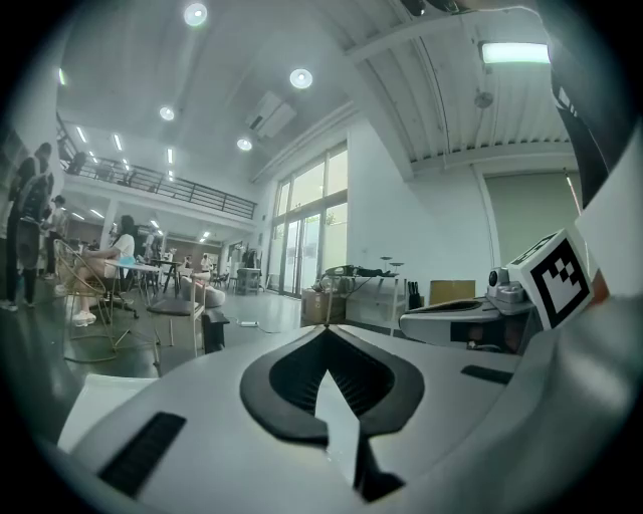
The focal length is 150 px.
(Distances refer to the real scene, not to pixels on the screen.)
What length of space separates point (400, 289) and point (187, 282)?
3406 millimetres

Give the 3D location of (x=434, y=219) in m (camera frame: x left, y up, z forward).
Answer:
(-1.645, 0.520, 1.911)

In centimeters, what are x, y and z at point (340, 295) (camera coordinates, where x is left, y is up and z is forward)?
(-28.5, -67.8, 243.3)

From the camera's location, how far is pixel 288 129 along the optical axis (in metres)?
3.807

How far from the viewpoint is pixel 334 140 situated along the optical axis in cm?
379.6

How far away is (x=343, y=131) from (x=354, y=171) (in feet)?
5.597

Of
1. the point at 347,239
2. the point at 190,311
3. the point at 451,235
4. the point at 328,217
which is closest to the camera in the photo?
the point at 190,311

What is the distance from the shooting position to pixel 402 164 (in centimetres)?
188.9

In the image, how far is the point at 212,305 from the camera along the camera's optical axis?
2209mm

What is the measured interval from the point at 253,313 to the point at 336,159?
4274mm

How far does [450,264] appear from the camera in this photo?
67.61 inches

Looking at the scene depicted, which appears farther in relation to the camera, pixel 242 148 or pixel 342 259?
pixel 242 148

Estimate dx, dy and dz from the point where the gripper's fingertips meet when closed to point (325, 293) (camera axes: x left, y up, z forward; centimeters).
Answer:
(-2.7, -54.4, 215.6)

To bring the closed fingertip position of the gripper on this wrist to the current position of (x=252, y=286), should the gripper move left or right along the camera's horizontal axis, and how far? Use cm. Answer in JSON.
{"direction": "left", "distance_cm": 204.4}

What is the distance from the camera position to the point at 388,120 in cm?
130.0

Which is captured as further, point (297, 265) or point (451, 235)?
point (297, 265)

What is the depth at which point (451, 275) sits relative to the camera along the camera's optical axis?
1.691 metres

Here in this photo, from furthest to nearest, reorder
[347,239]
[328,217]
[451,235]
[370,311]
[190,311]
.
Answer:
1. [328,217]
2. [347,239]
3. [370,311]
4. [451,235]
5. [190,311]

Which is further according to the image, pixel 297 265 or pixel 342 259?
pixel 297 265

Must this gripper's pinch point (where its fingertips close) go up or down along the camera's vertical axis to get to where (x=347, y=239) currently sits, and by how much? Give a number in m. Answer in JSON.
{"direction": "up", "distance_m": 0.345}

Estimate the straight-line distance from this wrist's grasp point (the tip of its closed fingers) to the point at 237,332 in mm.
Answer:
1862

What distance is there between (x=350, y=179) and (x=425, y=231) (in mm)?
1874

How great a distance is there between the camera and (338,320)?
2.312 metres

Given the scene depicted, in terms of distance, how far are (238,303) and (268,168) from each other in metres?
4.806

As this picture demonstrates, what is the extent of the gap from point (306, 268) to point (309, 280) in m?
0.336

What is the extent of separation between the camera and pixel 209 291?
213.6 centimetres

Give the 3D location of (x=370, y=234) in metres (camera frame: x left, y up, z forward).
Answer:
(-0.834, 0.355, 2.584)
